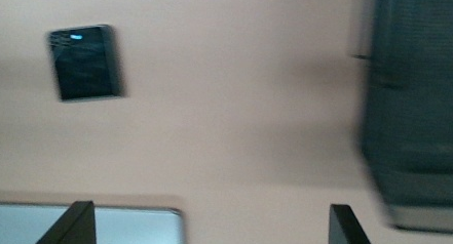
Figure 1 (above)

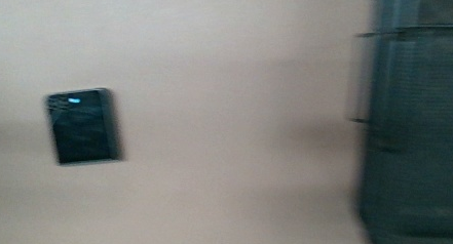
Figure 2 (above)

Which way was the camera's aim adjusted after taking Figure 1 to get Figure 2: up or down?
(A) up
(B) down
(A)

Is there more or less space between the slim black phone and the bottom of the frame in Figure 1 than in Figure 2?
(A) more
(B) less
(A)

